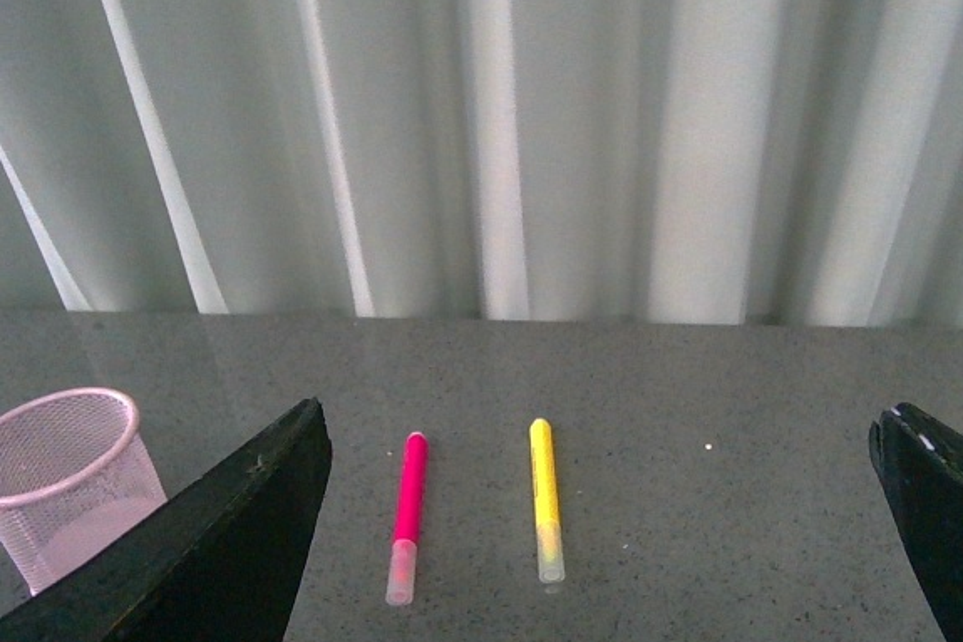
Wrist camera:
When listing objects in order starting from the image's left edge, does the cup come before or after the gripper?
Before
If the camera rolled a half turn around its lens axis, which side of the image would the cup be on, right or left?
Right
